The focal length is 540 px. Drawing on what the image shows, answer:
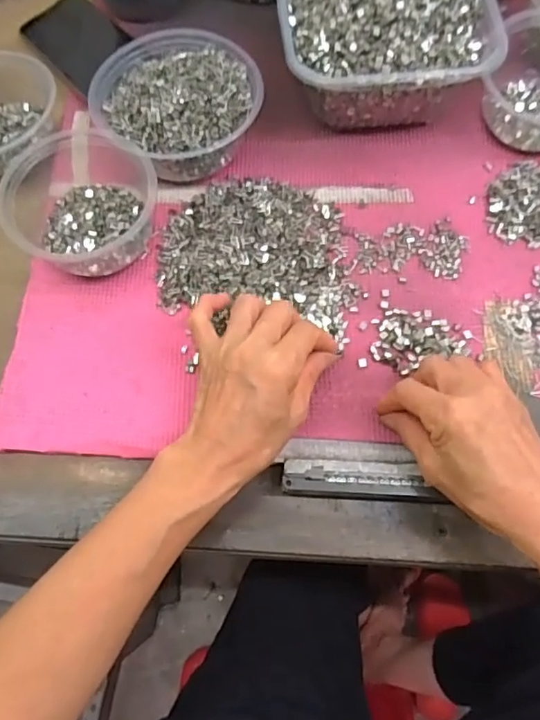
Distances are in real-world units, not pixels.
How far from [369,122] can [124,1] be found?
27.5 cm

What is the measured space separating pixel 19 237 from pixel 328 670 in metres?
0.47

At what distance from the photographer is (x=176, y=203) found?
463 mm

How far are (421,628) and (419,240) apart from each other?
77.3 cm

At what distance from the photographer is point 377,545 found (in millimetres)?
375

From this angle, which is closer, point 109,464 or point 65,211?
point 109,464

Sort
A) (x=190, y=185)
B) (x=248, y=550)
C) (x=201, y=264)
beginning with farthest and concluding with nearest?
(x=190, y=185), (x=201, y=264), (x=248, y=550)

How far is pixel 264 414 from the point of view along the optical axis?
33.0 cm

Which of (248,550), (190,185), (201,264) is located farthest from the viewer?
(190,185)

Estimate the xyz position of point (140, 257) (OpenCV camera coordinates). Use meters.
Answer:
(-0.106, -0.084, 0.444)

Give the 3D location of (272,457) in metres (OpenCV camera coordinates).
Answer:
(0.002, 0.061, 0.342)

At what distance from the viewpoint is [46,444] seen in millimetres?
391

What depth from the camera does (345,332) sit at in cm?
41.9

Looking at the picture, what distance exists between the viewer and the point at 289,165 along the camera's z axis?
47.8cm

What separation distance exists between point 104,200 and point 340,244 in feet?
0.65

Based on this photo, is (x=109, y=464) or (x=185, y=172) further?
(x=185, y=172)

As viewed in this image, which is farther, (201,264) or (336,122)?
(336,122)

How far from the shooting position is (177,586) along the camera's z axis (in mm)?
999

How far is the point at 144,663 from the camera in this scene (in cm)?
94.7

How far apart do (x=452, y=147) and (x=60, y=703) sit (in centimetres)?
50.1

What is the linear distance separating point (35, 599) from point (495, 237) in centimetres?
42.0

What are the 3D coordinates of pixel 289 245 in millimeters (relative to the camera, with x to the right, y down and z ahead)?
(15, -93, 443)

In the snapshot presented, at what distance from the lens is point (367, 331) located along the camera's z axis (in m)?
0.42
